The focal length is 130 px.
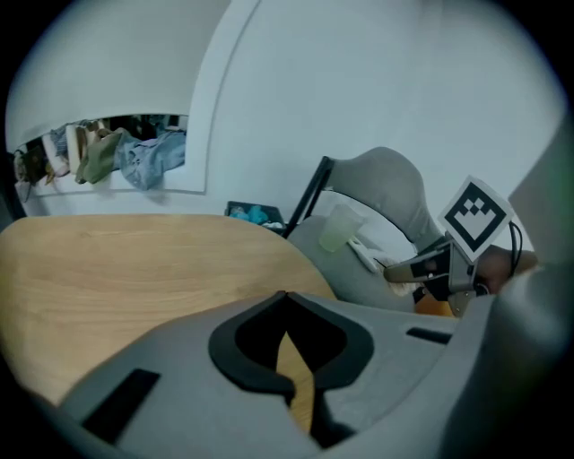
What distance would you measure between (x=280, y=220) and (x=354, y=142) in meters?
0.67

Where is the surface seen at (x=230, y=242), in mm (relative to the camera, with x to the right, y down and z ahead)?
(-100, 30, 235)

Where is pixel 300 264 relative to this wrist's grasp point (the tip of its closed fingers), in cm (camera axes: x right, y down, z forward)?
(1.7, 2.0, 13.9)

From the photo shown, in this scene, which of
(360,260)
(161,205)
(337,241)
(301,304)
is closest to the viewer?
(301,304)

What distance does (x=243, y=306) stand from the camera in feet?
0.26

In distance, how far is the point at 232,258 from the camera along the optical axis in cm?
21.0

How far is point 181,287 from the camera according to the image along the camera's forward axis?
145 mm

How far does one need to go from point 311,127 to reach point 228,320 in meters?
0.77

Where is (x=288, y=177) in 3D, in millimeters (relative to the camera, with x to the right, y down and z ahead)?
(11, -271, 738)

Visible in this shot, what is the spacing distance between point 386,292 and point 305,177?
69.1 centimetres

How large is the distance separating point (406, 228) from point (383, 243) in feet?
1.23

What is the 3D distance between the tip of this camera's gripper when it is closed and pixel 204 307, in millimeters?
124

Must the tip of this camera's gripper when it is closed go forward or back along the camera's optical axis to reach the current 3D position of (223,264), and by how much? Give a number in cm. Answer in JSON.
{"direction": "forward", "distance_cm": 8.6}

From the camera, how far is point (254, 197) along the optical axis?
29.17 inches

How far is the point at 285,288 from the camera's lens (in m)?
0.20

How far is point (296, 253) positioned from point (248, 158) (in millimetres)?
531

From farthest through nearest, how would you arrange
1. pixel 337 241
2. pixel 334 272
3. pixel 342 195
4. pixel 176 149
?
pixel 342 195 > pixel 176 149 > pixel 337 241 > pixel 334 272

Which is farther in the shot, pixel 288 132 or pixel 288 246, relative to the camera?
pixel 288 132

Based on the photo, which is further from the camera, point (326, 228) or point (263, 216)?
point (263, 216)

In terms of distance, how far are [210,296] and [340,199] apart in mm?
992

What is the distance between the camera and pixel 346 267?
0.975ft

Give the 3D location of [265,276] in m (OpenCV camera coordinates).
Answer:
(-0.034, 0.080, 0.206)

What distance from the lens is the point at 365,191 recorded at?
1.747ft

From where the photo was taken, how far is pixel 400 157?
453 millimetres

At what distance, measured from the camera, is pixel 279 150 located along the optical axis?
614 millimetres

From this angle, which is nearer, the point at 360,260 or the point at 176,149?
the point at 360,260

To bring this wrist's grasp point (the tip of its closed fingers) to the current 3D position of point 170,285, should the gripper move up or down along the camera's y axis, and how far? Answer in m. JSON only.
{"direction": "down", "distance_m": 0.026}
